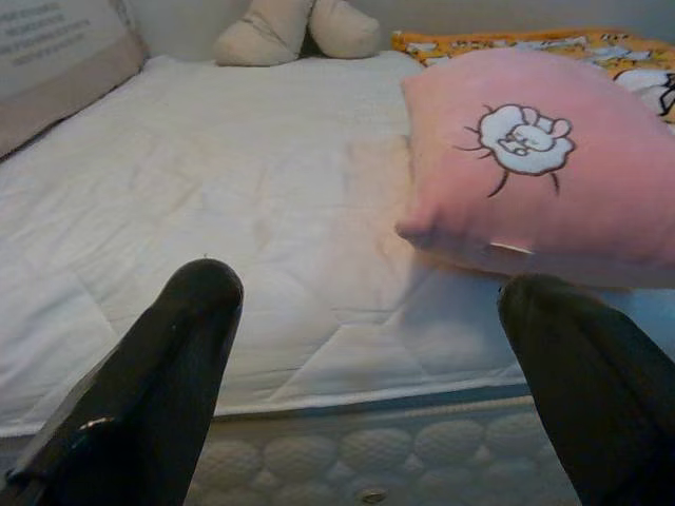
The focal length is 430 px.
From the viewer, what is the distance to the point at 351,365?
0.375 meters

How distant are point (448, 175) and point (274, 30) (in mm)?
1067

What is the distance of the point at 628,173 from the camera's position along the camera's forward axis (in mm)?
311

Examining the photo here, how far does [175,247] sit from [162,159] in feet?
0.823

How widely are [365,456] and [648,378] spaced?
394mm

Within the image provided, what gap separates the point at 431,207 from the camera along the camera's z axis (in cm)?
30.5

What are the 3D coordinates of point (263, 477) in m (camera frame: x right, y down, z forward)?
(-0.076, 0.217, 0.419)

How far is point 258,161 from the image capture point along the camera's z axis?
62.3cm

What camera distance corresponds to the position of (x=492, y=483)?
463 mm

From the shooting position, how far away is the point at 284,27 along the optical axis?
1186 millimetres

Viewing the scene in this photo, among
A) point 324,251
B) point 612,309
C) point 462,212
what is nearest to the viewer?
point 612,309

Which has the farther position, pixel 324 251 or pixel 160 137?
pixel 160 137

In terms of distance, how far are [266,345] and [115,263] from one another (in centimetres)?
18.0

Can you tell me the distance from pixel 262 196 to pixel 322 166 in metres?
0.114

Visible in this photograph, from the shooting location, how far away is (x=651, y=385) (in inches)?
2.45

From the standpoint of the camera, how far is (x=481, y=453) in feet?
1.414

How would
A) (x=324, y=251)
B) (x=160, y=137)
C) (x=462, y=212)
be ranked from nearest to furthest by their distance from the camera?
(x=462, y=212) < (x=324, y=251) < (x=160, y=137)

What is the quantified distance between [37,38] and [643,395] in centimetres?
104.2

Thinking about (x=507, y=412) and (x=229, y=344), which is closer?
(x=229, y=344)

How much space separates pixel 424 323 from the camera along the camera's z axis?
1.268 ft

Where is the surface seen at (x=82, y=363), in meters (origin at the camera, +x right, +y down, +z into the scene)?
(-0.216, 0.091, 0.360)

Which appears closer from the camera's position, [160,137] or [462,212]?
[462,212]

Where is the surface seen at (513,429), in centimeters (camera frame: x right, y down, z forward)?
(16.6, 17.0, 41.7)
